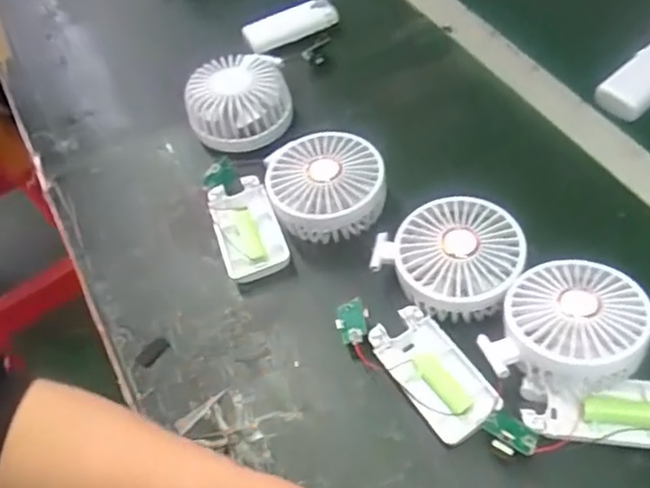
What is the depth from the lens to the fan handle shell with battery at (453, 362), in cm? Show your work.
Edges: (378, 323), (469, 437)
Physical size across the line of sight ≈ 9.4 cm
Size in pixels = √((469 - 378)² + (437 - 323)²) = 146 px
Focal length ≈ 610 px
Depth = focal length · physical size / size in pixels = 610 · 9.4 / 146 = 39.3 cm
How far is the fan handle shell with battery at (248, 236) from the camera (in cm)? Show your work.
Edges: (218, 185), (252, 282)
Physical size across the line of sight ≈ 7.9 cm
Size in pixels = √((252 - 218)² + (282 - 185)²) = 103 px
Depth = focal length · physical size / size in pixels = 610 · 7.9 / 103 = 46.8 cm
